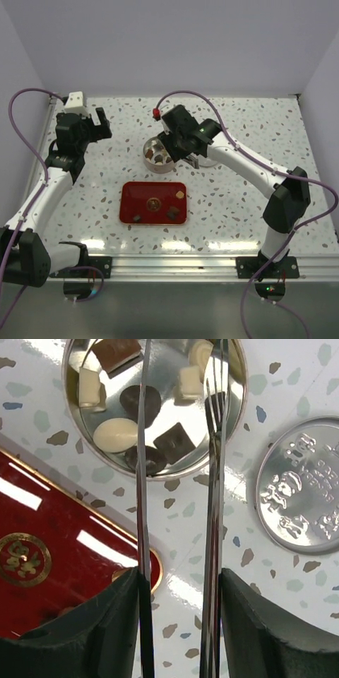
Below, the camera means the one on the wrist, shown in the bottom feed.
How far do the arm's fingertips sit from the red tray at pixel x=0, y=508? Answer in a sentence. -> Right now, the red tray at pixel x=0, y=508 is 22 centimetres from the gripper tips.
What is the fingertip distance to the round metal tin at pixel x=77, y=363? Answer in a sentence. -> The gap between the jaw tips and the round metal tin at pixel x=77, y=363 is about 20 centimetres.
